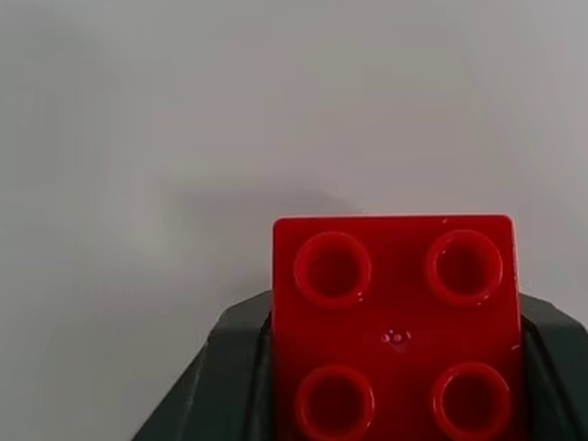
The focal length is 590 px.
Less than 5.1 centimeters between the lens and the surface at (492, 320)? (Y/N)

N.

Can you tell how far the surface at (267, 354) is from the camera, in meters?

0.076 meters.

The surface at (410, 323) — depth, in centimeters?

7.5 centimeters.

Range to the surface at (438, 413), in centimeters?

7.0 centimeters.

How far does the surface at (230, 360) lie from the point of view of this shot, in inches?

2.8 inches.

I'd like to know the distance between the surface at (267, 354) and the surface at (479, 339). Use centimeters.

2.7 centimeters.

